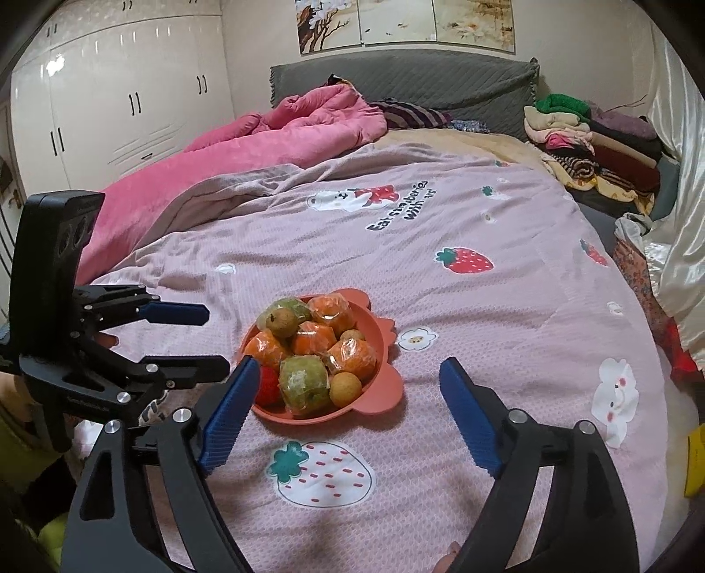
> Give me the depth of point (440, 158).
About 69.1 cm from the camera.
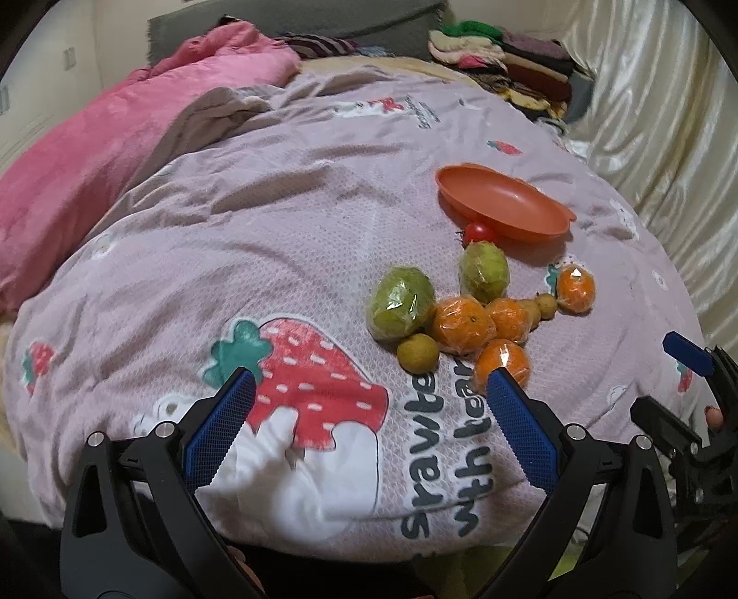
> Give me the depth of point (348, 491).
About 11.3 cm from the camera.
